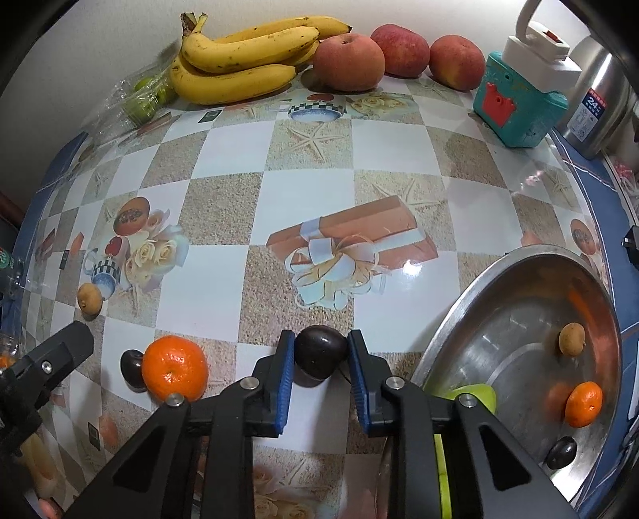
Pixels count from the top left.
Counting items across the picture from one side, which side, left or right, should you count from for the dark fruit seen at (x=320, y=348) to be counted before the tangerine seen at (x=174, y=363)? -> Right
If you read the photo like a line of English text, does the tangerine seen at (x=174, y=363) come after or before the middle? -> Before
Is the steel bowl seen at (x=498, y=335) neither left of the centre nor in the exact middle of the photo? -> Yes
